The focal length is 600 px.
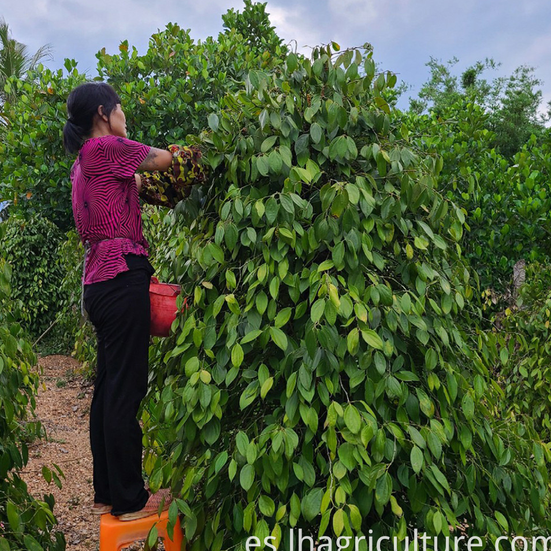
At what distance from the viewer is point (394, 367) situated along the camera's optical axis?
1.89 meters

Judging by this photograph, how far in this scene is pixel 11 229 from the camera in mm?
11073

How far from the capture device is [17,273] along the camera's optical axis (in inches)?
427

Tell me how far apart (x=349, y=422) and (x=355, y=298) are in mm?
365

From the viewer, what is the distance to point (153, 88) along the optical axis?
21.5 ft

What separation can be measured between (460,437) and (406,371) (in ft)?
0.99

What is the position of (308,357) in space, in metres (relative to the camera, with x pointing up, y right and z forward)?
(-0.25, 0.10, 1.83)

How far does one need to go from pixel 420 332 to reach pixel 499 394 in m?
0.74

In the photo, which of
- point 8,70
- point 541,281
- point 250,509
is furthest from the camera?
point 8,70

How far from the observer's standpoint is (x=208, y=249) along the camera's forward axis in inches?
79.7

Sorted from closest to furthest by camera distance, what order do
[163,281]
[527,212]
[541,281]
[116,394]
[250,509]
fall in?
[250,509] < [116,394] < [163,281] < [541,281] < [527,212]

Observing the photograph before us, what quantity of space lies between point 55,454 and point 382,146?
4.55 meters

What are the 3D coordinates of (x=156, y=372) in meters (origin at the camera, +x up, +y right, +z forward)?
(-0.40, -0.49, 2.48)

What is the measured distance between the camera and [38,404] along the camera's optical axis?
7.18 meters

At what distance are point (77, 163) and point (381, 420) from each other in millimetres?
1531

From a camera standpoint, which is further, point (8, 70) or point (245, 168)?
point (8, 70)

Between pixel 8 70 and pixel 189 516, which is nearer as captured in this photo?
pixel 189 516

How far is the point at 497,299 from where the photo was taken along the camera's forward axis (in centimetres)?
568

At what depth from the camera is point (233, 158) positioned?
6.81 ft

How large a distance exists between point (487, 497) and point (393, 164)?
128cm

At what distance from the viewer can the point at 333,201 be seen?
186 centimetres

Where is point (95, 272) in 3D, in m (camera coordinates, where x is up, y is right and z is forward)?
(0.01, -0.66, 2.21)

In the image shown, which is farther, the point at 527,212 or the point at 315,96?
the point at 527,212
